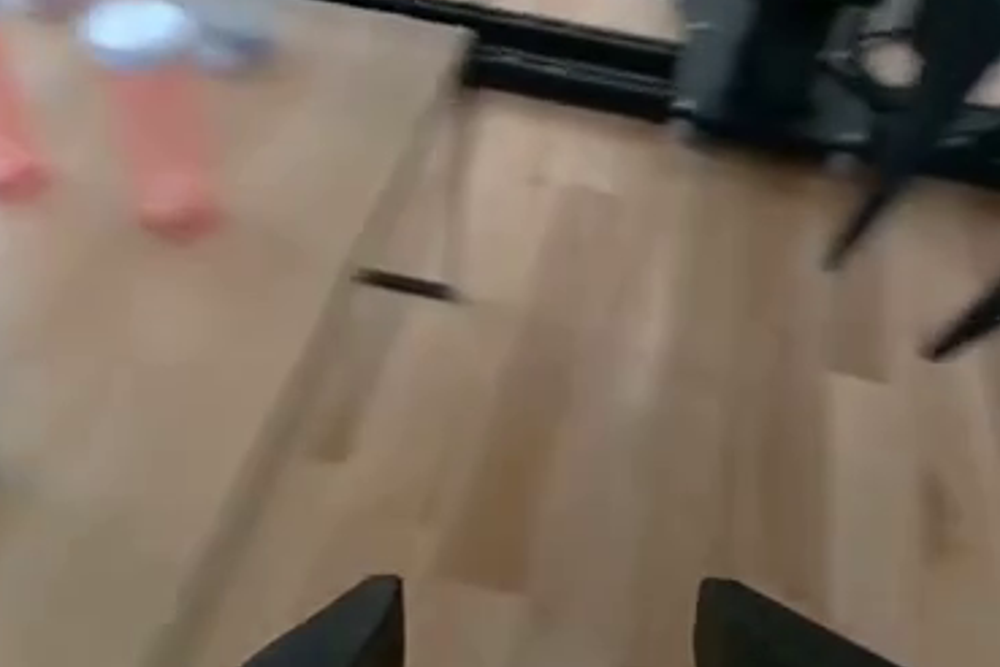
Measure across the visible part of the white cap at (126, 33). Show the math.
True size ~ 2.9 cm
Opposite edges: (79, 33), (196, 33)
Size in pixels = 196 - 79 = 117 px
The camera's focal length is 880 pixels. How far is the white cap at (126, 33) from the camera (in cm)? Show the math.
Depth = focal length * true size / size in pixels = 880 * 2.9 / 117 = 21.8 cm
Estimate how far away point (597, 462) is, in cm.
41.2
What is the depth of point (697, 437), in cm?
42.6
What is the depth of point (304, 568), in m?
0.365
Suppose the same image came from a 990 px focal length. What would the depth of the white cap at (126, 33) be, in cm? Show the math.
Depth = focal length * true size / size in pixels = 990 * 2.9 / 117 = 24.5 cm
